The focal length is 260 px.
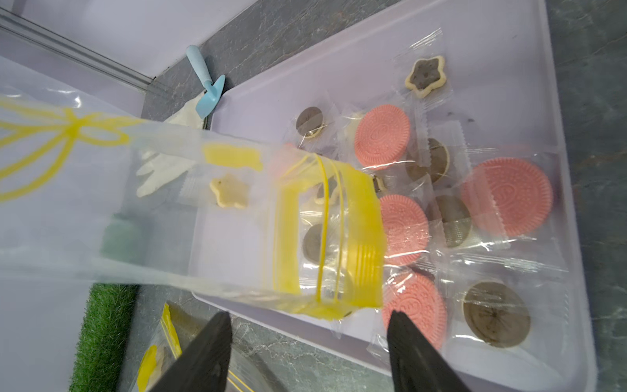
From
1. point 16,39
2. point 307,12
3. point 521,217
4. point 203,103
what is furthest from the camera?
point 16,39

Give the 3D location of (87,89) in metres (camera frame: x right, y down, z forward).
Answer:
(-0.564, -0.248, 0.625)

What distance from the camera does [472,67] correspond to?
0.19m

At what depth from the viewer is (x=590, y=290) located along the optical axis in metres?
0.14

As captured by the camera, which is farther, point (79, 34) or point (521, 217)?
point (79, 34)

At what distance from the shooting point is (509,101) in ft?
0.56

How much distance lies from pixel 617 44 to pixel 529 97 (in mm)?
44

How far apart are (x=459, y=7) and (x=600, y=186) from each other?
14.7 cm

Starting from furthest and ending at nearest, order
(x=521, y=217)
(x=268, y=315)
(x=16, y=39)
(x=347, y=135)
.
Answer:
(x=16, y=39) → (x=268, y=315) → (x=347, y=135) → (x=521, y=217)

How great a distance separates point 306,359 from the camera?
0.24 m

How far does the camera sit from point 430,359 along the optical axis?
74mm

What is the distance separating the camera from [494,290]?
0.537 ft

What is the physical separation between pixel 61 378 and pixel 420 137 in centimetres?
85.5

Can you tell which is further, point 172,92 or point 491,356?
point 172,92

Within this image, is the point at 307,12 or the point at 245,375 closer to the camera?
the point at 245,375

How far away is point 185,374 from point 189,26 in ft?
1.97

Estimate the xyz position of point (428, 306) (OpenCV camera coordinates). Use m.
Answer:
(0.071, 0.063, 0.170)

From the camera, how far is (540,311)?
15.0cm

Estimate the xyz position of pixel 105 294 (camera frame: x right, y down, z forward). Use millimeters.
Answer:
(-376, 165, 475)

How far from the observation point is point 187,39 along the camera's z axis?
53.7 centimetres

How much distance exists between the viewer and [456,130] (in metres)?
0.19

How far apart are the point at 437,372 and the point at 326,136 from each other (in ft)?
0.71

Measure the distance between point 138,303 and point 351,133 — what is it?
18.88 inches
